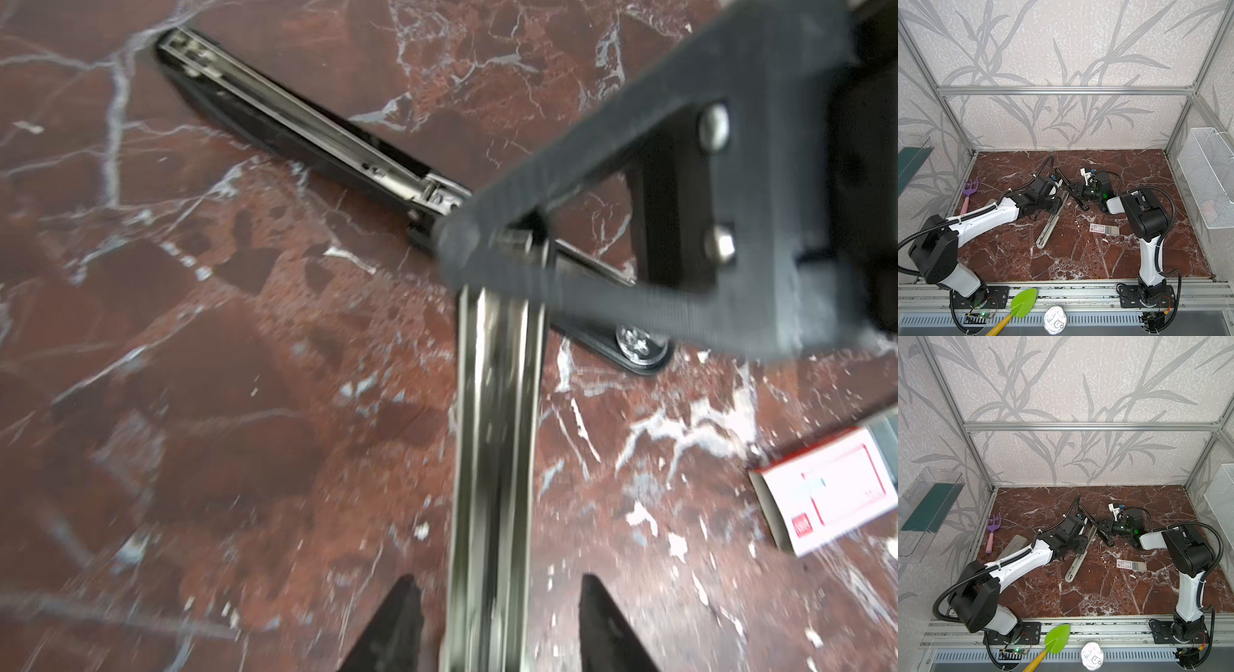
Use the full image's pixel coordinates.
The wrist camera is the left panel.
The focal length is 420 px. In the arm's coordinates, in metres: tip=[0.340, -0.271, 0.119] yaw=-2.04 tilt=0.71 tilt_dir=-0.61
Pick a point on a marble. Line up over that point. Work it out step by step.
Marble: pixel (195, 378)
Spot straight below the gripper: (467, 533)
Error right in the picture ≈ -0.130 m
Error up in the picture ≈ 0.068 m
Picture right, in the arm's axes = (cos(yaw), sin(yaw)) = (cos(-2.04), sin(-2.04)) = (-0.452, -0.892)
Picture up, in the arm's axes = (-sin(yaw), cos(yaw)) = (0.892, -0.452)
Move = error right × picture right + error up × picture up = -0.130 × (-0.452, -0.892) + 0.068 × (0.892, -0.452) = (0.119, 0.085) m
Goal = tip + move = (0.340, -0.271) + (0.119, 0.085) = (0.459, -0.186) m
Distance to move = √(0.119² + 0.085²) = 0.146 m
Already lined up (within 0.02 m)? 0.146 ≥ 0.02, so no
